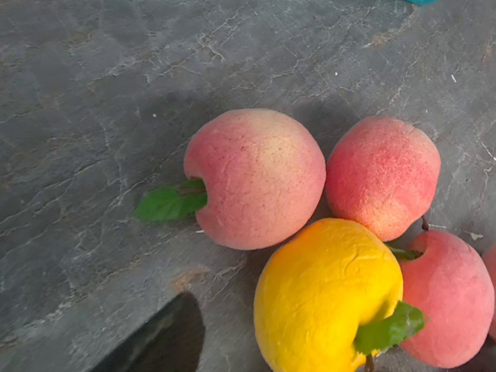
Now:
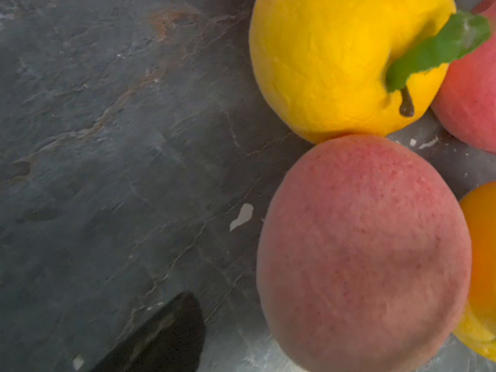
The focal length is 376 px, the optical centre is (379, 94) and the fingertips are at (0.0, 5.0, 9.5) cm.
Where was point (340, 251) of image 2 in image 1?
out of view
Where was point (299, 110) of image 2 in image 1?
out of view
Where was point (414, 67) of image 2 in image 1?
[375, 344]
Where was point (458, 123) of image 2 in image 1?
[407, 348]
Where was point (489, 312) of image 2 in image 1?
out of view
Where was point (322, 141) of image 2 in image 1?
out of view
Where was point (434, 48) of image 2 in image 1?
[387, 332]
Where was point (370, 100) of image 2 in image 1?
[343, 364]
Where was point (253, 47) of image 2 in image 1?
[259, 324]
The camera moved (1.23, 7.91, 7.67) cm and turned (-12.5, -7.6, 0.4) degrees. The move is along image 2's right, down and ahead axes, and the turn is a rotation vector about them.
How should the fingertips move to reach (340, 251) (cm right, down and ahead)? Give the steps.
Same point in image 1: out of view, so can't triangulate
Depth ≈ 10.4 cm
Right of the camera ≈ -1.1 cm
Down from the camera ≈ 4.1 cm
From the fingertips = (right, down, depth) − fingertips = (-1.1, 4.1, 10.4) − (0.0, 5.0, 9.5) = (-1.1, -0.9, 0.9) cm
Would closing now pinch that exact spot? maybe
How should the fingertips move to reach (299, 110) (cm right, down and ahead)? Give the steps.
Same point in image 1: out of view, so can't triangulate
Depth ≈ 12.5 cm
Right of the camera = (x − centre x) × depth / focal length = (299 − 379) × 12.5 / 376 = -2.7 cm
Down from the camera = (y − centre y) × depth / focal length = (110 − 94) × 12.5 / 376 = 0.5 cm
From the fingertips = (right, down, depth) − fingertips = (-2.7, 0.5, 12.5) − (0.0, 5.0, 9.5) = (-2.7, -4.5, 3.0) cm
Would closing now pinch that exact spot? no
